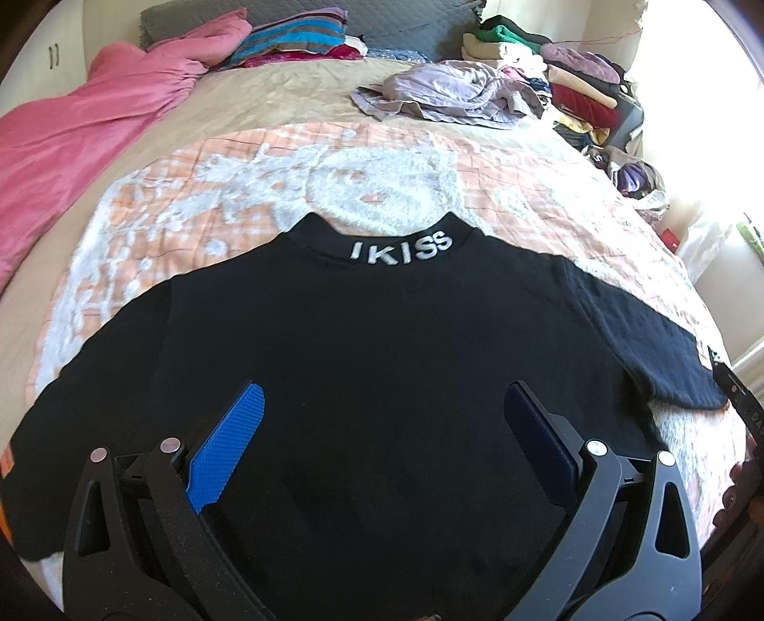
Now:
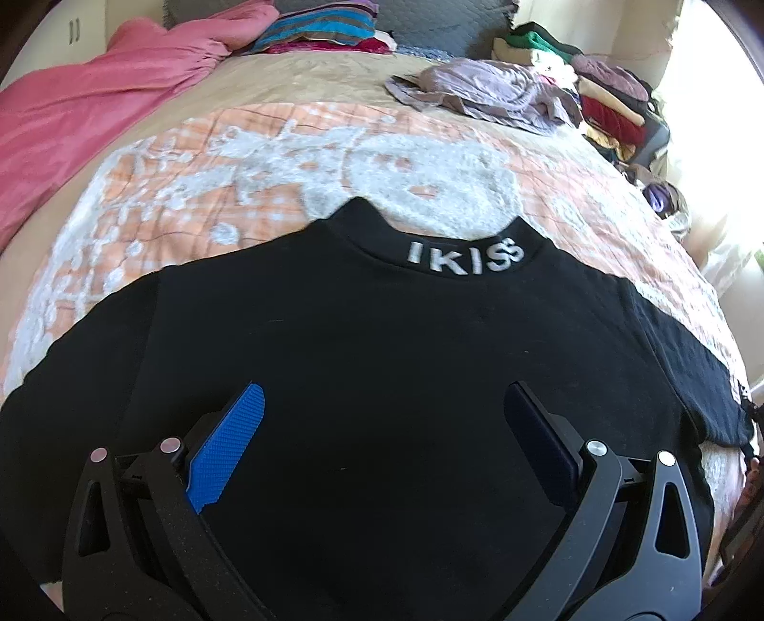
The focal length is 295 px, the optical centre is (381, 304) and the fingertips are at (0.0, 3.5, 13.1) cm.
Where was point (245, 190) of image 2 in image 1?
[229, 211]
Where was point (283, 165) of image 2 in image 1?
[259, 187]
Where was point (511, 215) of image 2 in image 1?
[448, 210]
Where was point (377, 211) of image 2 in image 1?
[327, 221]
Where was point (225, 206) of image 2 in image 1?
[214, 225]
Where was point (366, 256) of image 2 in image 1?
[321, 257]
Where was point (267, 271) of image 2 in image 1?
[247, 273]
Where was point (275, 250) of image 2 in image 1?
[251, 258]
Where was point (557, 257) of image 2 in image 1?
[486, 243]
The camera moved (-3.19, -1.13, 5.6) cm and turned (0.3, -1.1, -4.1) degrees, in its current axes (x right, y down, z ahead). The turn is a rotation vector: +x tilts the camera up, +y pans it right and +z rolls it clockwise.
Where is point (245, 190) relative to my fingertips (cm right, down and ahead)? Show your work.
Match in image 1: (229, 211)
Lens distortion: too large to triangulate
Estimated depth ≈ 21.2 cm
Right of the camera ≈ -11.2 cm
Down from the camera ≈ -9.4 cm
Offset = (right, down, depth) − fingertips = (-11.2, -9.4, 21.2) − (0.0, 3.5, 13.1) = (-11.2, -12.9, 8.1) cm
Between the fingers? no
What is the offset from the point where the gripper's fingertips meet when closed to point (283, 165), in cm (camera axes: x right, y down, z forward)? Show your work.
Match in image 1: (259, 187)
Lens distortion: too large to triangulate
Estimated depth ≈ 23.9 cm
Right of the camera ≈ -8.9 cm
Down from the camera ≈ -12.7 cm
Offset = (right, down, depth) − fingertips = (-8.9, -12.7, 23.9) − (0.0, 3.5, 13.1) = (-8.9, -16.2, 10.8) cm
Between the fingers? no
